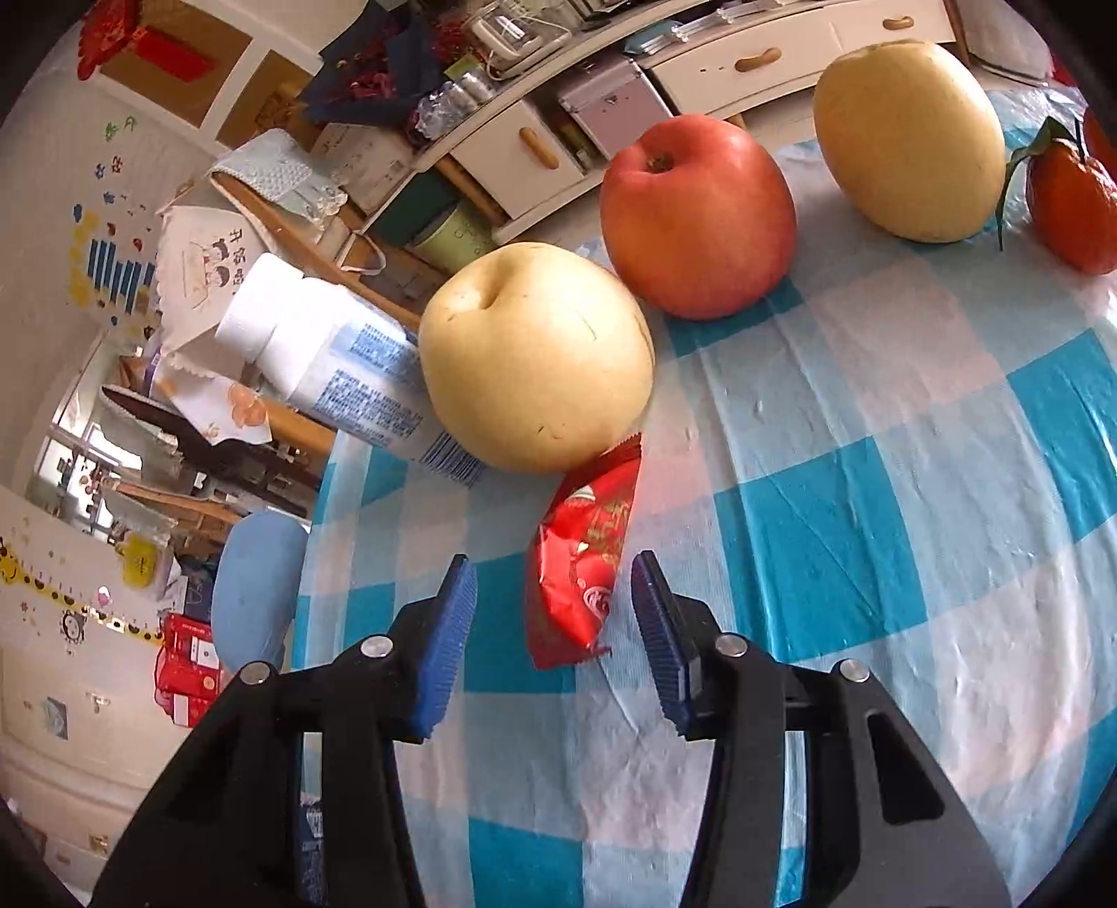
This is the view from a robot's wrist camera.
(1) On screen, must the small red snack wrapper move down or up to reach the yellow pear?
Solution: up
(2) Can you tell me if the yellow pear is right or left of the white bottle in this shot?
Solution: right
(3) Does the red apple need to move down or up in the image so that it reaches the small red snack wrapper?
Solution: down
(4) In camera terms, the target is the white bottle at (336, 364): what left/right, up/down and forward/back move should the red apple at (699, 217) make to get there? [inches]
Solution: 4.9 to the left, 1.6 down, 1.1 forward
